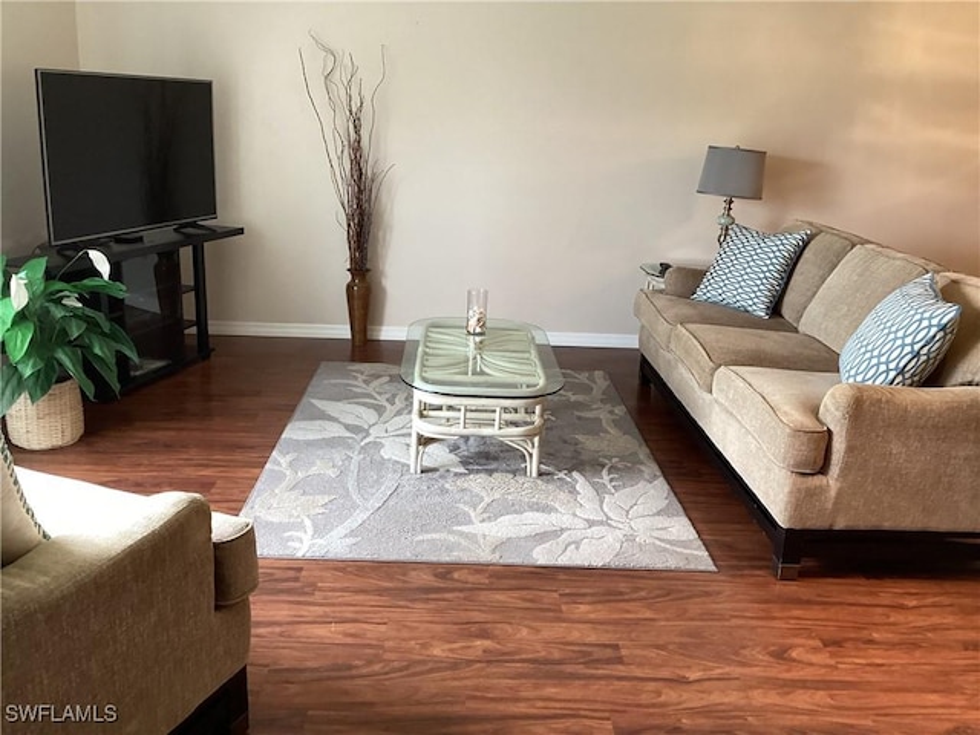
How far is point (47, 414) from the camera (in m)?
3.482
